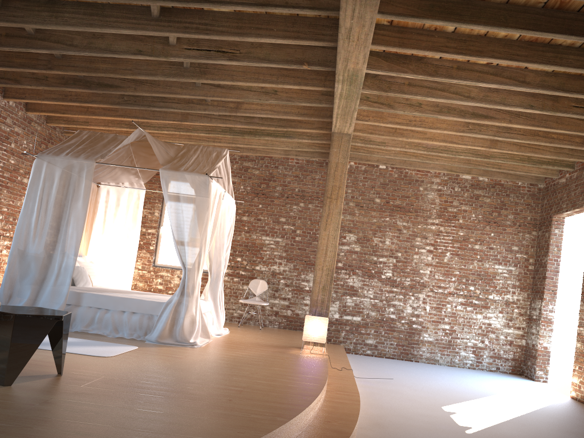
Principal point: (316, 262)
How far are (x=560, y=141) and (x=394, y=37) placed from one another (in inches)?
144

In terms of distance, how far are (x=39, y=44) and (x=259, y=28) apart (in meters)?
2.63

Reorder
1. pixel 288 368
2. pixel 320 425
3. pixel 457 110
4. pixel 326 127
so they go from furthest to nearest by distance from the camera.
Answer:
pixel 326 127 > pixel 457 110 > pixel 288 368 > pixel 320 425

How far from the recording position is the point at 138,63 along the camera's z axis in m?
6.28

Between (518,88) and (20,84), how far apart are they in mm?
6451

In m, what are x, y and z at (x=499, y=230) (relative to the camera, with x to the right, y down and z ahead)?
(3.52, -0.63, 9.72)

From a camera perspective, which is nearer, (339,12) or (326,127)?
(339,12)

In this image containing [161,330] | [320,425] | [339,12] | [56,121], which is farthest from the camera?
[56,121]

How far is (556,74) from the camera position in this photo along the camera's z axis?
5.62m

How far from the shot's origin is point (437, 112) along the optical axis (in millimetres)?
6806

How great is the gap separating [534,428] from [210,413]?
12.4ft

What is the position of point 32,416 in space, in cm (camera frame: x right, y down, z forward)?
(-160, 87, 283)

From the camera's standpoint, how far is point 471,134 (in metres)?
7.39

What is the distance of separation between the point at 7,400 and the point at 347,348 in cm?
708

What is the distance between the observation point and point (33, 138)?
27.4ft

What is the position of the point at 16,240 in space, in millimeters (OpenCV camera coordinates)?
(-3671, -263, 6137)

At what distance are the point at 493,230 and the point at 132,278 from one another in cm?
663

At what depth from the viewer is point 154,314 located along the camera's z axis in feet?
20.4

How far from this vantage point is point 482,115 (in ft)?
22.3

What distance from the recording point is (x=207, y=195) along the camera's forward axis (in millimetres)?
6249

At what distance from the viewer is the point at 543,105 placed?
6.20 meters

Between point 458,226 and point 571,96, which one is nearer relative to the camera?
point 571,96

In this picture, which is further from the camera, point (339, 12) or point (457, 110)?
point (457, 110)
